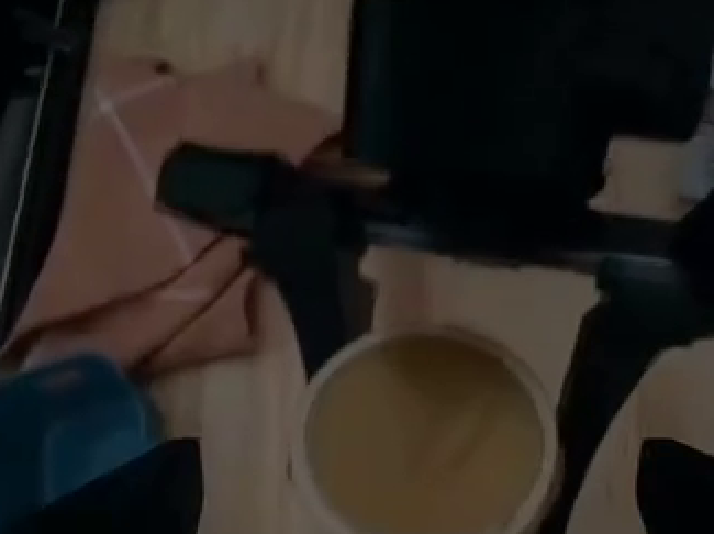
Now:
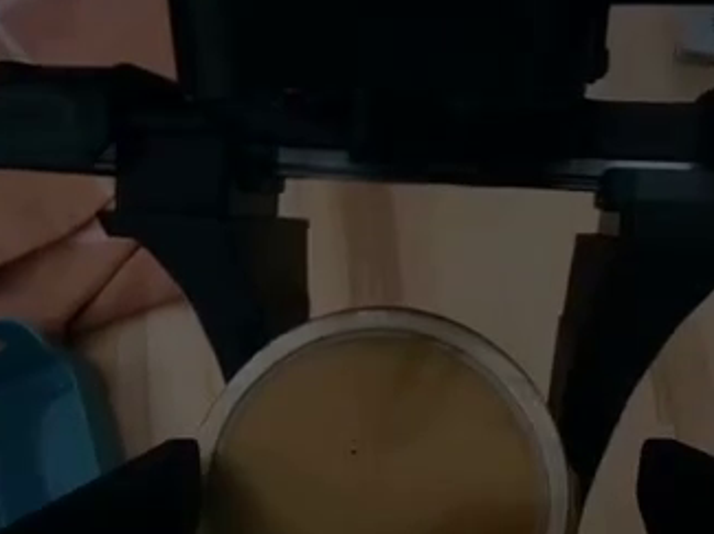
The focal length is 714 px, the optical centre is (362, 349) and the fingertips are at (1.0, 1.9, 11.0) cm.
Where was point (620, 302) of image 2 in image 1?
[606, 356]
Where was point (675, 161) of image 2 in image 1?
[653, 256]
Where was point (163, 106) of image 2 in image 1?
[298, 181]
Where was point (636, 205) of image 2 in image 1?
[622, 280]
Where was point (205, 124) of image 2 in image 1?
[324, 196]
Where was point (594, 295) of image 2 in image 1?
[589, 352]
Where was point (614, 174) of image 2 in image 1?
[609, 260]
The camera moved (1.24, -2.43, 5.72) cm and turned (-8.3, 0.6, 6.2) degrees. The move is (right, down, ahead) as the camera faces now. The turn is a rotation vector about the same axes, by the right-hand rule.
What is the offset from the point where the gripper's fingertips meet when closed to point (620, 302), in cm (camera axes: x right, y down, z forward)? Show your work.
Same point in image 1: (606, 356)
Lens distortion: small
Corrected for the turn = (606, 356) rotated by (8.3, -0.6, -6.2) degrees = (594, 226)
Disparity in y = 226 - 302 = -76 px
Pixels from centre = 226 - 349 = -123 px
Depth = (focal length * move down - pixels from centre * move ahead) / disparity = (714 * (-2.43) - (-123) * 5.72) / (-76) = (-1735.02 - (-703.56)) / (-76) = -1031.46 / (-76) = 13.6 cm
Right of the camera = (x - centre x) * depth / focal length = (620 - 362) * 13.6 / 714 = 4.9 cm
Down from the camera = (y - centre y) * depth / focal length = (302 - 349) * 13.6 / 714 = -0.9 cm
From the fingertips = (right, down, depth) - fingertips = (4.9, -0.9, 13.6) - (1.0, 1.9, 11.0) = (3.9, -2.8, 2.6) cm
Between the fingers? no
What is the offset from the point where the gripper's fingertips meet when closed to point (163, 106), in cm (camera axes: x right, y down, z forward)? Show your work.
Same point in image 1: (298, 181)
Lens distortion: small
Corrected for the turn = (298, 181) rotated by (8.3, -0.6, -6.2) degrees = (263, 76)
Disparity in x = 263 - 163 = 100 px
Pixels from centre = 263 - 362 = -99 px
Depth = (focal length * move right - pixels from centre * move ahead) / disparity = (714 * 1.24 - (-99) * 5.72) / 100 = (885.36 - (-566.28)) / 100 = 1451.64 / 100 = 14.5 cm
Right of the camera = (x - centre x) * depth / focal length = (163 - 362) * 14.5 / 714 = -4.0 cm
Down from the camera = (y - centre y) * depth / focal length = (106 - 349) * 14.5 / 714 = -4.9 cm
From the fingertips = (right, down, depth) - fingertips = (-4.0, -4.9, 14.5) - (1.0, 1.9, 11.0) = (-5.0, -6.8, 3.5) cm
Between the fingers? no
